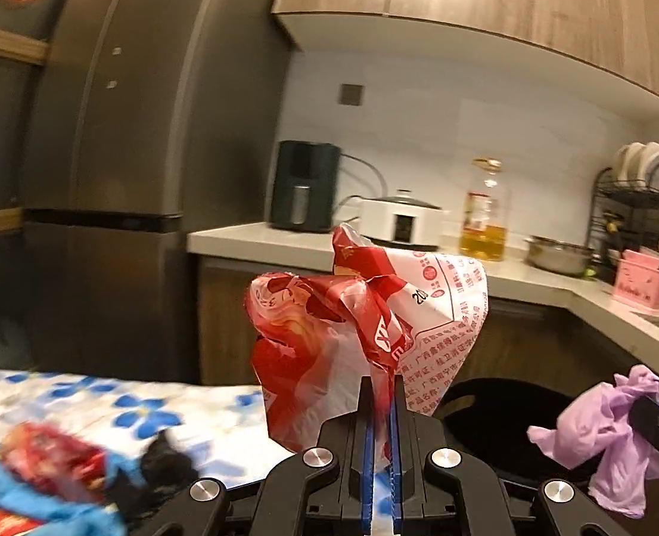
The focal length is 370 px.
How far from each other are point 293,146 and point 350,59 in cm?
50.4

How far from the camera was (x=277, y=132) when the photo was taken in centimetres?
138.5

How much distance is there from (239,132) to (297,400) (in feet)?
3.582

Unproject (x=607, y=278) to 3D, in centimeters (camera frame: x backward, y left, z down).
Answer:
(-105.8, -101.8, 1.6)

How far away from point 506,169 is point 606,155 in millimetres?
487

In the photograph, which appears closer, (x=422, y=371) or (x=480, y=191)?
(x=422, y=371)

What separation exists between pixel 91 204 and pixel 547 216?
1.555 metres

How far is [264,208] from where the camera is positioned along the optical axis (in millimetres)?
1395

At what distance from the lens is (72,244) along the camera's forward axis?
2.790ft

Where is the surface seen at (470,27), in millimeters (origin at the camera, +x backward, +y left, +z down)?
(-873, -393, -752)

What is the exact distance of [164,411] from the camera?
404 millimetres

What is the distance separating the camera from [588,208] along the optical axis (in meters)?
1.197

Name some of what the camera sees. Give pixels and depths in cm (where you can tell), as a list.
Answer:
- floral tablecloth (90, 396): 38.7 cm
- oil bottle (484, 216): 108.1 cm
- air fryer (305, 193): 112.6 cm
- black trash bin (506, 421): 43.0 cm
- kitchen counter (535, 277)
- tall grey fridge (136, 129): 75.8 cm

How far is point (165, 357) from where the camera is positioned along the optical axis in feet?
2.808

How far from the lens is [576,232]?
1225mm

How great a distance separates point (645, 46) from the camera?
28.76 inches

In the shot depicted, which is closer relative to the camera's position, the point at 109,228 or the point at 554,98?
the point at 109,228

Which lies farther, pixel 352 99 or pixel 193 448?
pixel 352 99
